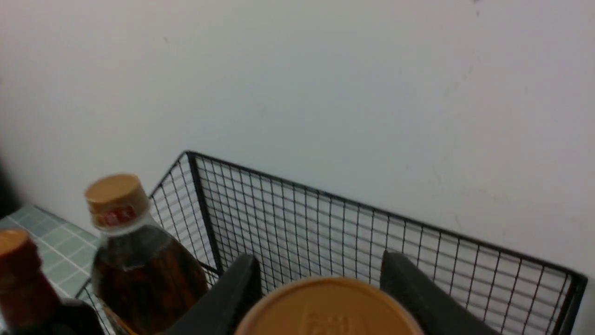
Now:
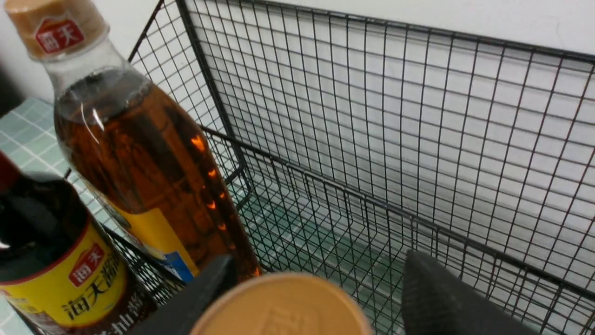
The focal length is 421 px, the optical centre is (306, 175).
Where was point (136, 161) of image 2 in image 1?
[153, 296]
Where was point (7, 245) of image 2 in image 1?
out of view
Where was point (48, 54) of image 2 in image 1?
[109, 225]
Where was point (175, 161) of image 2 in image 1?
[181, 296]
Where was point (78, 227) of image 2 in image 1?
out of view
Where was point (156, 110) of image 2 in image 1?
[173, 259]
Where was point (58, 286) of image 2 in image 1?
out of view
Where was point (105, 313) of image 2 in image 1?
out of view
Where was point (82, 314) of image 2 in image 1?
out of view
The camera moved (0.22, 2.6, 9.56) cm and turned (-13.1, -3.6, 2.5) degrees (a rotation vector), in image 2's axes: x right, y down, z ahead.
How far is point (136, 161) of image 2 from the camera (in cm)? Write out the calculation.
Same point in image 1: (153, 296)
Lens distortion: small
With the camera's turn undone = (153, 296) rotated by (13.1, 3.6, -2.5) degrees = (191, 201)
Parallax in x = 191 − 136 = 55 px
Pixels from centre = 191 − 306 = -115 px
Depth = (focal length × move right − pixels from centre × move ahead) ÷ parallax = (421 × 0.22 − (-115) × 9.56) ÷ 55 = (92.62 − (-1099.4)) ÷ 55 = 1192.02 ÷ 55 = 21.7 cm
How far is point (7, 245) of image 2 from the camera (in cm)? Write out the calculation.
Same point in image 1: out of view, so can't triangulate
Depth by eye ≈ 21.4 cm
